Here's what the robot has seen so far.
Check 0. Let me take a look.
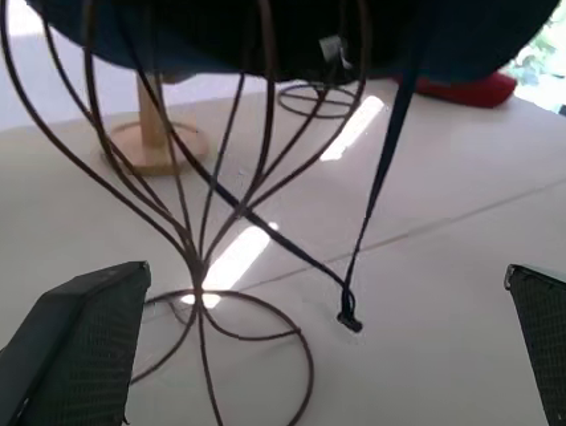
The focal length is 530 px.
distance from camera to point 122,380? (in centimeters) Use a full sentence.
Along the camera's viewing axis, point 122,380 is 8.4 cm out.
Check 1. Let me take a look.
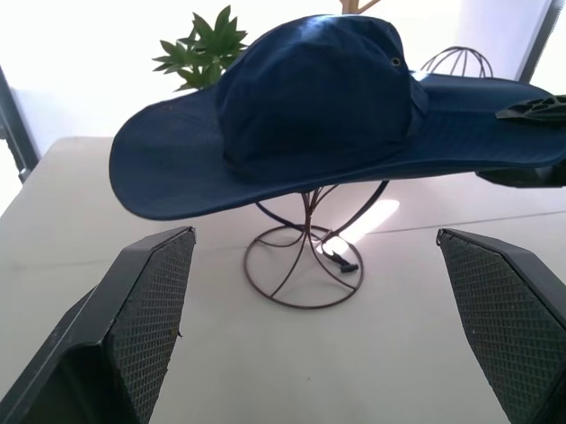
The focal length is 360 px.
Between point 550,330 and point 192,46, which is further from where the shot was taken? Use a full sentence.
Between point 192,46 and point 550,330, the more distant from the lens is point 192,46.
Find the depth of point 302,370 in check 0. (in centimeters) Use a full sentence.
Looking through the camera, point 302,370 in check 0 is about 34.4 cm away.
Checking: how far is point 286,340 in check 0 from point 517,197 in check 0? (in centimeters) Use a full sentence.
The vector from point 286,340 in check 0 to point 517,197 in check 0 has a length of 35.6 cm.
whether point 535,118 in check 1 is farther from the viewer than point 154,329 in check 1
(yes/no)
yes
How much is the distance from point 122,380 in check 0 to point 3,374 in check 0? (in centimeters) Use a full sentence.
Taking depth into account, point 122,380 in check 0 and point 3,374 in check 0 are 2.6 cm apart.
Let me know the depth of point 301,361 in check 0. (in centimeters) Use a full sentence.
The scene depth at point 301,361 in check 0 is 35.0 cm.
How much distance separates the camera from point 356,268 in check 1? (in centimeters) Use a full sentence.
From where the picture was taken, point 356,268 in check 1 is about 43.6 cm away.
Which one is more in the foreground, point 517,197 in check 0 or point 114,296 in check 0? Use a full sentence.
Measured from the camera, the closer of point 517,197 in check 0 and point 114,296 in check 0 is point 114,296 in check 0.
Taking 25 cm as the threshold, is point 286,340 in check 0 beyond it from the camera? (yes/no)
yes
